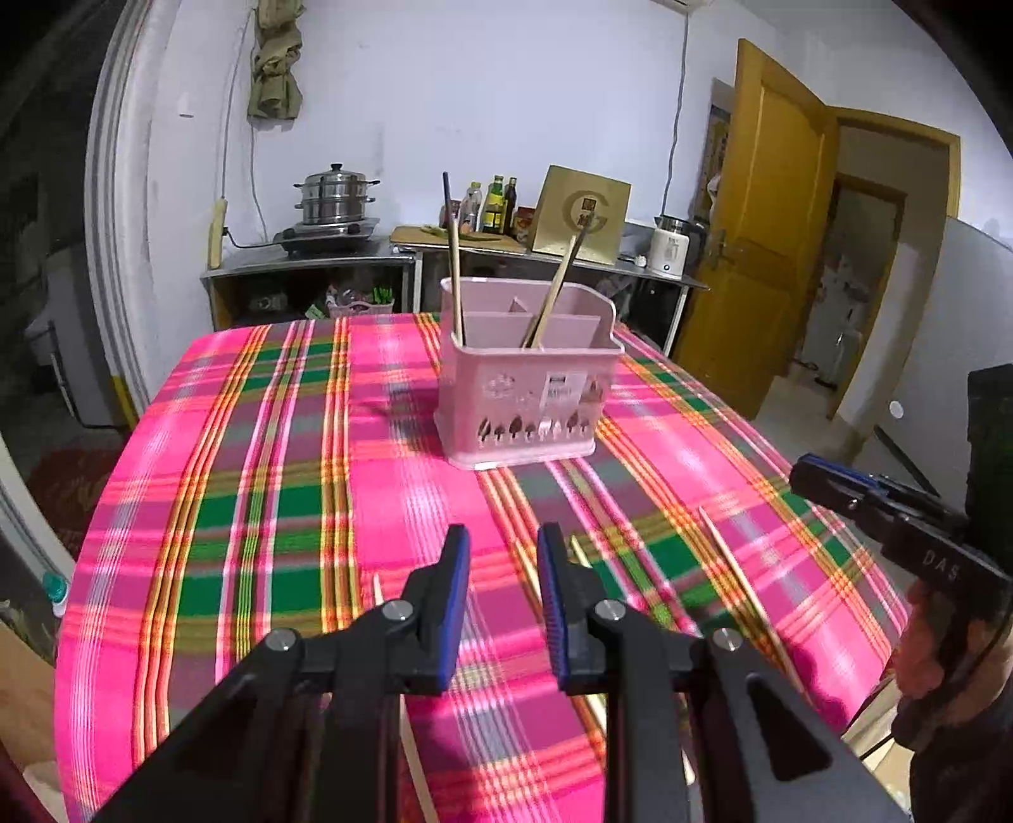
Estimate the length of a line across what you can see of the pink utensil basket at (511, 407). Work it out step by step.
Physical size: about 17.2 cm
Edge pixels: (525, 463), (534, 281)
Size in pixels = sqrt((534 - 525)^2 + (463 - 281)^2) = 182 px
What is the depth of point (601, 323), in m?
0.340
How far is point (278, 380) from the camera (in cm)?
40.5
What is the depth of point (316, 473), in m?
0.298
